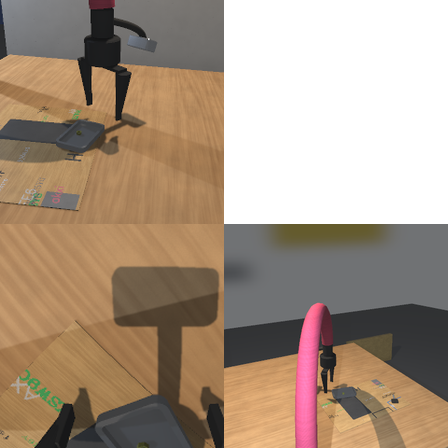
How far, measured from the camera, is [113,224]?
13.2 cm

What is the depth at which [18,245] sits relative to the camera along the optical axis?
0.467ft

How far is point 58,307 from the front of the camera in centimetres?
15.6

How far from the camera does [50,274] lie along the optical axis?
14.8cm

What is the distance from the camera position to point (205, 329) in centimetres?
15.1

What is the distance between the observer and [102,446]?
0.201m
